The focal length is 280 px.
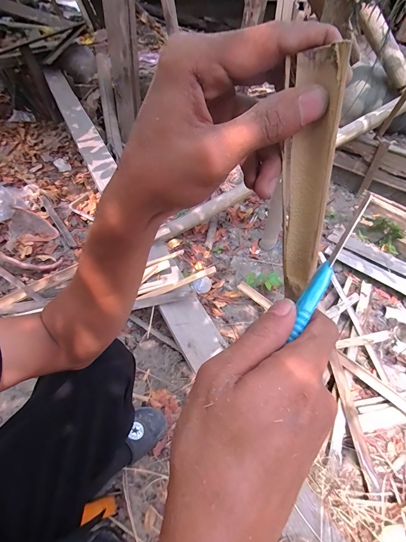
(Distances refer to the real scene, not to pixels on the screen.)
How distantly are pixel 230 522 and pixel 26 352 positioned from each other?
24.2 cm

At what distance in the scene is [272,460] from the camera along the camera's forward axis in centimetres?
11.9

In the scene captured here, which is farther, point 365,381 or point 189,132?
point 365,381

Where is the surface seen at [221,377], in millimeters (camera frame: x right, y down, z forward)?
(9, 51, 134)

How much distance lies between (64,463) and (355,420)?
0.680m

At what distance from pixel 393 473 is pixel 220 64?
922 mm

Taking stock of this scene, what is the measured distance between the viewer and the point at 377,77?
4.004 ft

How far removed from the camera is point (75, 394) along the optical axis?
0.345 meters

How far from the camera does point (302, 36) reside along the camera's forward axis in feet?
0.400

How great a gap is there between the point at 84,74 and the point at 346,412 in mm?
2474

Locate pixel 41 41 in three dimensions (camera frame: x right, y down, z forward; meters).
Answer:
(-1.190, -1.691, 2.079)

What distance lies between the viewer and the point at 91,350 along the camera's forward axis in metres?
0.294

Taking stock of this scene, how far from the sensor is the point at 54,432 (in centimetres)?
34.4

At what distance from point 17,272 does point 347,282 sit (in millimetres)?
1237

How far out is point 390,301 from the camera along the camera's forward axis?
1055mm

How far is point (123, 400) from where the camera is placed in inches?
14.48

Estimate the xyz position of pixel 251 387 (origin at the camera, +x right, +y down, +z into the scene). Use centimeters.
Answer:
(2.1, 5.2, 12.5)

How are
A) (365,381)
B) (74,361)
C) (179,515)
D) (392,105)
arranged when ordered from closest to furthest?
(179,515)
(74,361)
(365,381)
(392,105)

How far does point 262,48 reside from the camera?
123mm

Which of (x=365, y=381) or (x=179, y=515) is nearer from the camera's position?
(x=179, y=515)

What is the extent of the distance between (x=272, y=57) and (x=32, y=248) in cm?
129.8

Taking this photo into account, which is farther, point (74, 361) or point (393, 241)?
point (393, 241)

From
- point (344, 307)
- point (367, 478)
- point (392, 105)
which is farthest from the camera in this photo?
point (392, 105)
